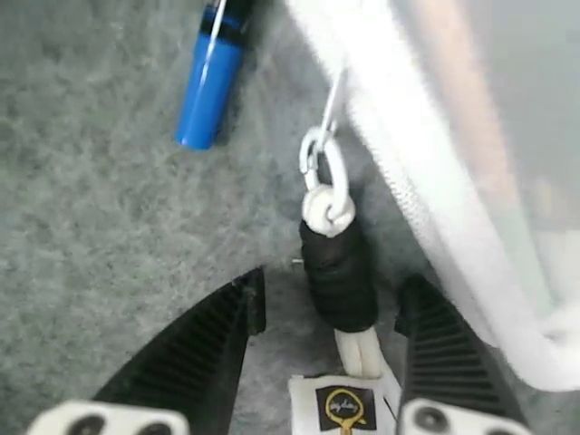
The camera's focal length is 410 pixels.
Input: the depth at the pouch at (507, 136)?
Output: Around 109 mm.
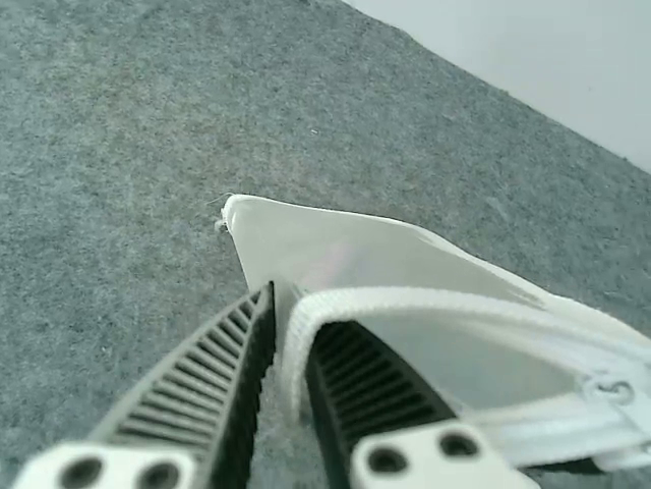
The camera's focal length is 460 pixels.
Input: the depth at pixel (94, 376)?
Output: Around 241 mm.
